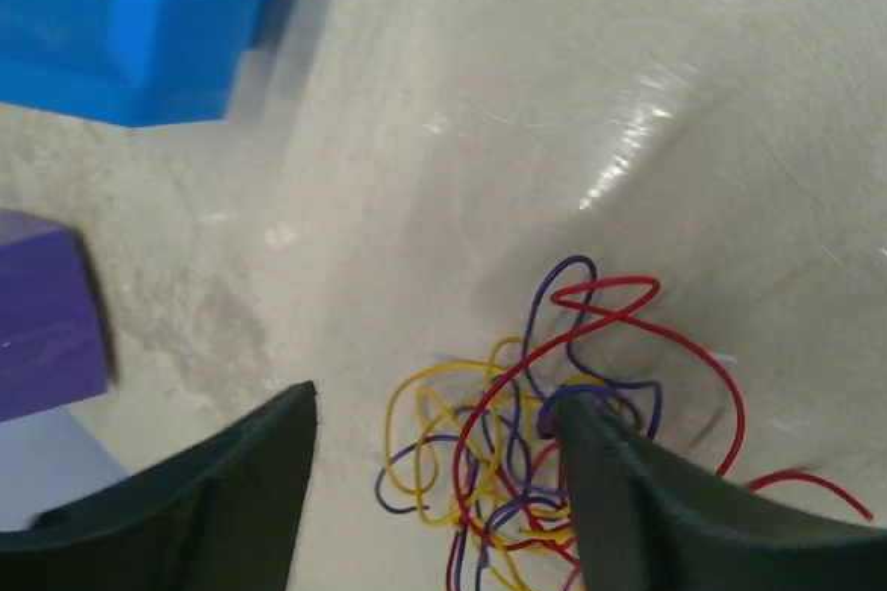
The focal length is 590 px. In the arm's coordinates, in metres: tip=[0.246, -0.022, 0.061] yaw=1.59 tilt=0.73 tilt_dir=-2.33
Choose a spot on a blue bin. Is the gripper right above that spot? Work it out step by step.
Blue bin: pixel (123, 28)
Spot straight below the gripper: (520, 334)
Offset right in the image ≈ -0.086 m
Offset up in the image ≈ 0.087 m
Image right, in the arm's axes = (cos(yaw), sin(yaw)) = (cos(1.59), sin(1.59)) = (-0.019, 1.000)
Image up, in the arm's axes = (-sin(yaw), cos(yaw)) = (-1.000, -0.019)
Move = offset right × image right + offset up × image up = -0.086 × (-0.019, 1.000) + 0.087 × (-1.000, -0.019) = (-0.085, -0.088) m
Goal = tip + move = (0.246, -0.022) + (-0.085, -0.088) = (0.161, -0.110) m
Distance to move = √((-0.085)² + (-0.088)²) = 0.122 m
Lined up (within 0.02 m)? 0.122 ≥ 0.02, so no
